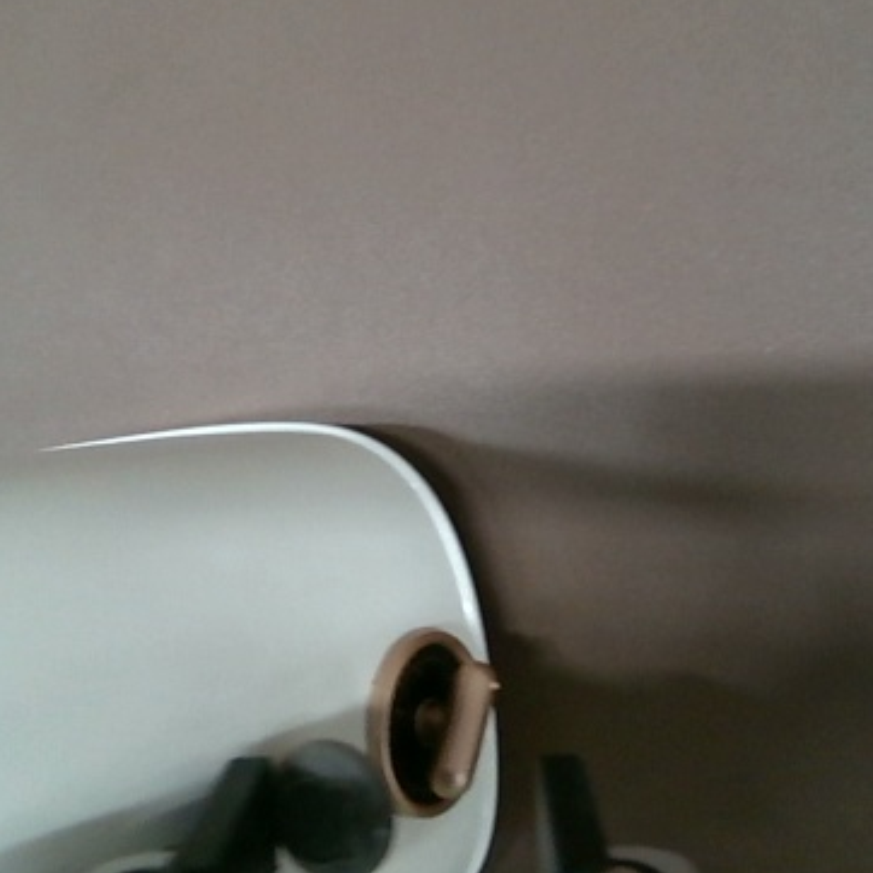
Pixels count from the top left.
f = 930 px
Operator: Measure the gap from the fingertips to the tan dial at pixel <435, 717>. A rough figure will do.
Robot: 4 cm.
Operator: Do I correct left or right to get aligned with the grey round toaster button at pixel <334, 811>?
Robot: That's left.
